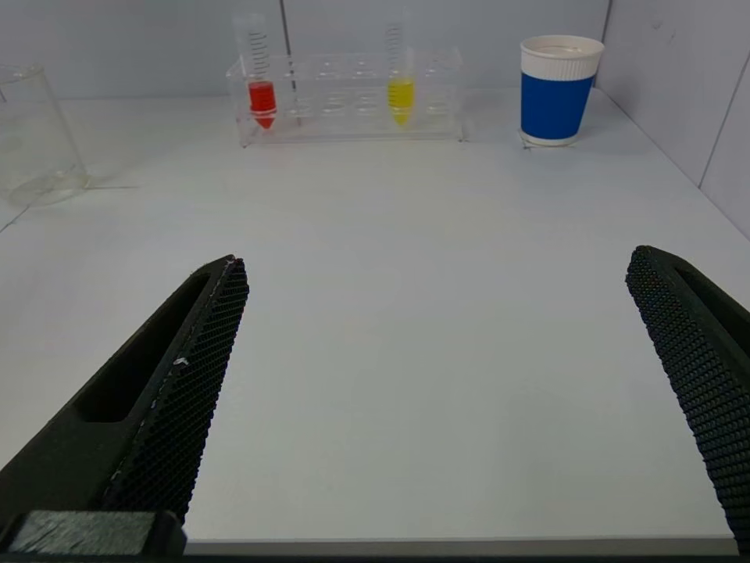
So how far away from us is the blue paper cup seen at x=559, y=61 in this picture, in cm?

45.9 centimeters

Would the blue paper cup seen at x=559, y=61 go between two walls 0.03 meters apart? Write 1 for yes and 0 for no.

0

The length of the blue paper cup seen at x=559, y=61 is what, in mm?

112 millimeters

